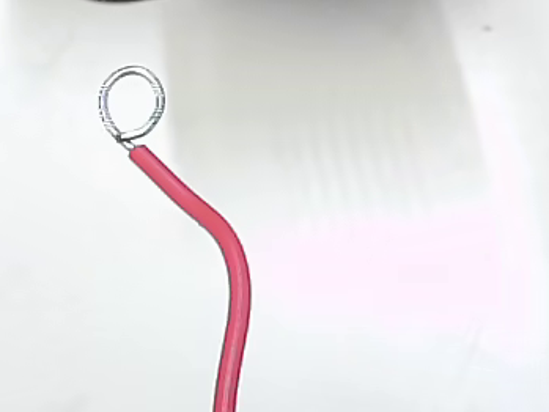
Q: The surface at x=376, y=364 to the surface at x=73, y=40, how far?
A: roughly 0.149 metres
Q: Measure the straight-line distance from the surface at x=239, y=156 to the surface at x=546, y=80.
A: roughly 0.096 metres
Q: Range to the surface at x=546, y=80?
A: roughly 0.324 metres
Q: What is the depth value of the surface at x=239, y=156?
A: roughly 0.321 metres
